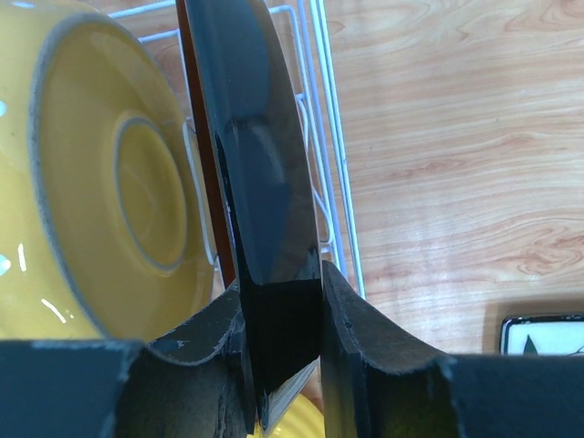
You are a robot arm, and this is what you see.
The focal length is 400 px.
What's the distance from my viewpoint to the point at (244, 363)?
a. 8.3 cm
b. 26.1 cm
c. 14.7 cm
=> a
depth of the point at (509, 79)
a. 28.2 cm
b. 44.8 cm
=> a
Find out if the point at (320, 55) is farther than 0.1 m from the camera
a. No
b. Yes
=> b
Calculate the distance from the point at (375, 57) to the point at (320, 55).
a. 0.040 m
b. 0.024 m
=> a
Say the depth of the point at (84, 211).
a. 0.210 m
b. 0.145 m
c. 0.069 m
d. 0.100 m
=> b
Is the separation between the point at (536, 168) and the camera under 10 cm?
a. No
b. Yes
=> a
